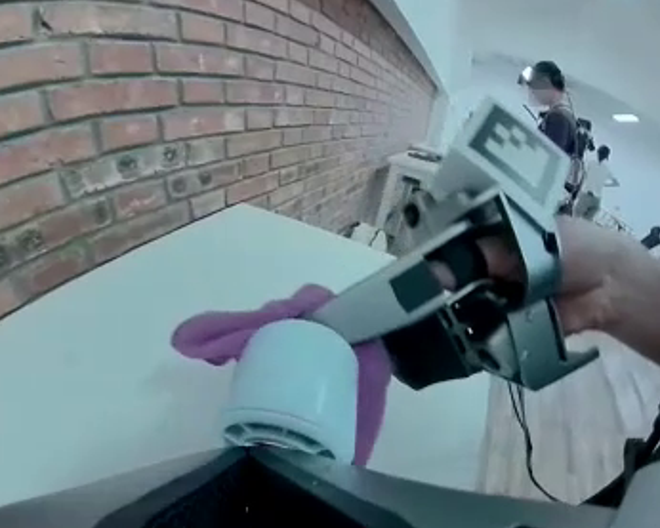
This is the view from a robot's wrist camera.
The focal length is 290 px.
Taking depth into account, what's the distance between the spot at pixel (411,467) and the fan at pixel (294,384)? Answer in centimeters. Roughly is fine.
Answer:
They're about 23 cm apart.
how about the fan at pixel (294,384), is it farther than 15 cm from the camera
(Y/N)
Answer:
N
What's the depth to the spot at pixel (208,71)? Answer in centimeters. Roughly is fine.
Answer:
Estimated at 49 cm.
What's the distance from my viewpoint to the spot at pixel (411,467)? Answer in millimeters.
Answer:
Estimated at 256 mm.
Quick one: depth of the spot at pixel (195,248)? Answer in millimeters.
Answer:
Approximately 497 mm.
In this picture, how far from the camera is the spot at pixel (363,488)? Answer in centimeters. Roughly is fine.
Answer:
Estimated at 7 cm.
